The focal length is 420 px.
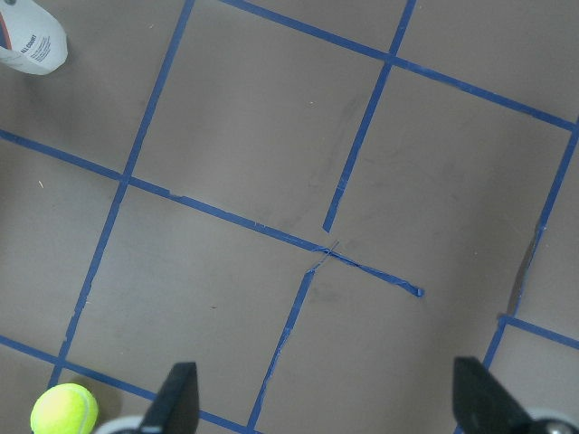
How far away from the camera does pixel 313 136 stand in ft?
1.607

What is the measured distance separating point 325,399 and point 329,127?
322 millimetres

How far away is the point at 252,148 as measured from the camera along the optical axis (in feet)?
1.611

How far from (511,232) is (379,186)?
0.538 ft

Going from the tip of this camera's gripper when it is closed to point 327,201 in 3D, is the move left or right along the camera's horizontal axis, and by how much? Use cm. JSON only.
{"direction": "right", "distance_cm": 3.1}

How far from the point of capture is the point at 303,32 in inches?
19.11

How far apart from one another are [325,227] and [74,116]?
1.055ft

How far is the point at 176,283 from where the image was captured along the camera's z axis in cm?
49.8

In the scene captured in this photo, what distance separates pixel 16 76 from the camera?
49.1cm

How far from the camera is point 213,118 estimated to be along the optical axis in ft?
1.608

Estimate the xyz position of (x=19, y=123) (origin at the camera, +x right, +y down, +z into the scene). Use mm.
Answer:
(-319, -112, 493)

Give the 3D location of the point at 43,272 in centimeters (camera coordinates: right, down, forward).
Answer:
(-29.4, 6.4, 49.9)

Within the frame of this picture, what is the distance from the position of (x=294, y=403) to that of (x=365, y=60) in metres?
0.414

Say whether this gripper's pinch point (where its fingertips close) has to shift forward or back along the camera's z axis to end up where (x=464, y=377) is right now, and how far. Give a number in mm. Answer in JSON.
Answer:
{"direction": "back", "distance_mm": 25}

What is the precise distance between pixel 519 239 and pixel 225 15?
430mm

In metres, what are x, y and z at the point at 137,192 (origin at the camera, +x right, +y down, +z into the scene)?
(-0.181, -0.031, 0.494)

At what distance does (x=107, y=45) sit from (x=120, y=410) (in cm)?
43.4

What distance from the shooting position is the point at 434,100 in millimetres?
487

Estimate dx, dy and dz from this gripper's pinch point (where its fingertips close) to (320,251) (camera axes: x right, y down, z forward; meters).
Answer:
(0.023, -0.019, 0.334)

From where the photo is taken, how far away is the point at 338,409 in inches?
19.75

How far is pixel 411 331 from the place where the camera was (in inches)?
19.58

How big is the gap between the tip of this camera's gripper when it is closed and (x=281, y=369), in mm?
362
